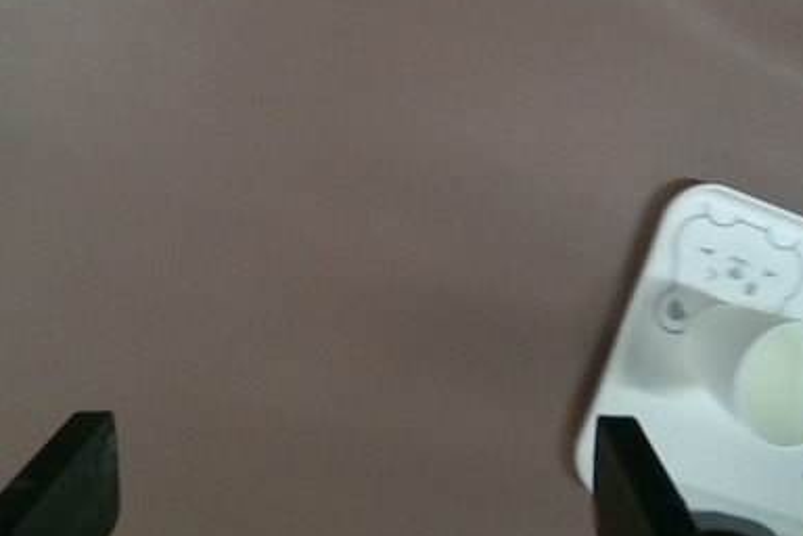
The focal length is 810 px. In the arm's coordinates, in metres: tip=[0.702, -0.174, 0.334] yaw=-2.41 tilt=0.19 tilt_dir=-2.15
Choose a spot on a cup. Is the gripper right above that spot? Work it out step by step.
Cup: pixel (778, 371)
Going straight down, the gripper lands at: (290, 233)
Error right in the image ~ 0.271 m
Error up in the image ~ -0.079 m
Image right, in the arm's axes = (cos(yaw), sin(yaw)) = (cos(-2.41), sin(-2.41)) = (-0.744, -0.668)
Image up, in the arm's axes = (-sin(yaw), cos(yaw)) = (0.668, -0.744)
Move = error right * image right + error up * image up = 0.271 * (-0.744, -0.668) + (-0.079) * (0.668, -0.744) = (-0.254, -0.122) m
Target = tip + move = (0.702, -0.174) + (-0.254, -0.122) = (0.448, -0.296) m
Length of the move = sqrt((-0.254)**2 + (-0.122)**2) = 0.282 m
Lined up (within 0.02 m)? 0.282 >= 0.02, so no
